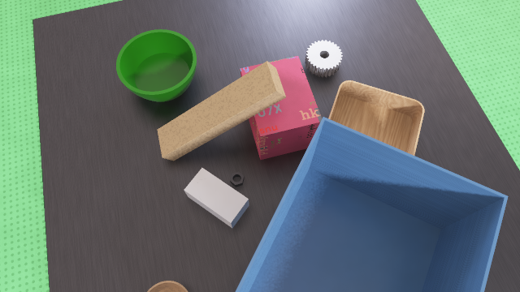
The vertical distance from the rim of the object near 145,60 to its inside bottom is 0.033 metres.
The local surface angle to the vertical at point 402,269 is 90 deg.
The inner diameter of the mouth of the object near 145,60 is 0.098 metres.
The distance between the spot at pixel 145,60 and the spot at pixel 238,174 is 0.226 metres.
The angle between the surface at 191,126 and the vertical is 57 deg.
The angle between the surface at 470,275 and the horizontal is 90 deg.
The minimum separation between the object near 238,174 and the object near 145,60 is 0.133 metres.
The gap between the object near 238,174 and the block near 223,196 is 0.010 metres.
